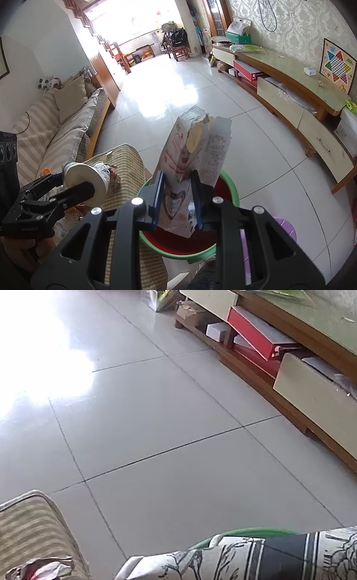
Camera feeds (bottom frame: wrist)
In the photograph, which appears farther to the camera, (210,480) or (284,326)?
(284,326)

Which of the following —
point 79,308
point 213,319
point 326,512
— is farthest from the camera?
point 79,308

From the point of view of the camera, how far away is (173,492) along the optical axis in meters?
0.944

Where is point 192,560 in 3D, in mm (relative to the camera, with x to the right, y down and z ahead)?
(3, 33, 86)

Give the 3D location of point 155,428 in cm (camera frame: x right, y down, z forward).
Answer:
(-8.0, -2.3, 115.8)

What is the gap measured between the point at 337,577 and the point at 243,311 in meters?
1.374

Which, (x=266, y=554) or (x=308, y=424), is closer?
(x=266, y=554)

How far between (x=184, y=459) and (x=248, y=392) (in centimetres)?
50.9

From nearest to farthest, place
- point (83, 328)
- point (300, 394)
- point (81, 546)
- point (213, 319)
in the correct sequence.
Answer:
point (81, 546), point (300, 394), point (213, 319), point (83, 328)

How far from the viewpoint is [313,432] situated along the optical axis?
3.714ft

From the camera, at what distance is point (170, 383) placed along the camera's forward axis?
139.6 cm

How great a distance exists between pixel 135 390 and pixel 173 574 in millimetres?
1278

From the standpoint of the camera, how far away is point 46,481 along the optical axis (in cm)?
94.6

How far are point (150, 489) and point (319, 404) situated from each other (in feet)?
2.064

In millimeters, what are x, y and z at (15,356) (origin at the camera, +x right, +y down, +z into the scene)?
(-844, -417, 1535)

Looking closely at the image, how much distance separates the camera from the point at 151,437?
111.9 centimetres

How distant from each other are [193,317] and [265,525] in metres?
1.182

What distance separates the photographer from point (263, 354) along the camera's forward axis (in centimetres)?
120.7

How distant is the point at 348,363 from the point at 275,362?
38.3 cm

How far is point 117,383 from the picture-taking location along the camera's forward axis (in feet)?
4.499

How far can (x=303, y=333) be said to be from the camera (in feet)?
3.554

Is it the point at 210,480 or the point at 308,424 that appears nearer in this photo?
the point at 210,480

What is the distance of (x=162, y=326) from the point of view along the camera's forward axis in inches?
73.81
